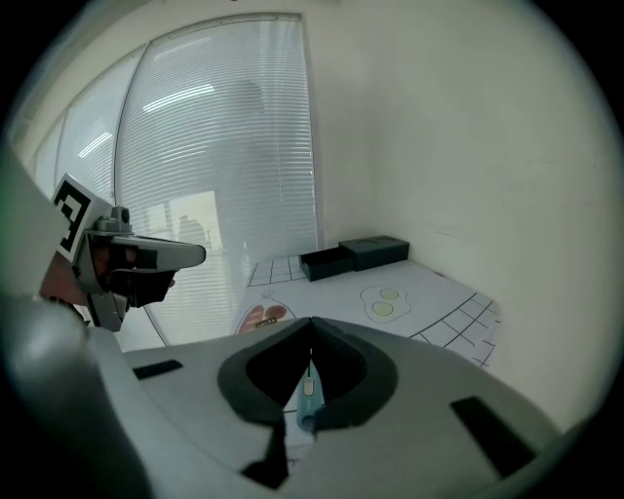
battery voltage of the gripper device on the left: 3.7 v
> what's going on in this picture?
a gripper with dark jaws is in front of a white surface printed with food drawings and a grid, with a dark box at the back, another gripper-like device at the left and window blinds behind.
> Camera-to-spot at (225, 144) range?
50.2 cm
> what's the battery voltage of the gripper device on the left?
it's 3.7 v.
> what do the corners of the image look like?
they're black, since the wide round lens view doesn't reach them.
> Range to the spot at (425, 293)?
30.6 cm
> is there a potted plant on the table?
no, there's no potted plant on it.
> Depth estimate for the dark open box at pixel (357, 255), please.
44.8 cm
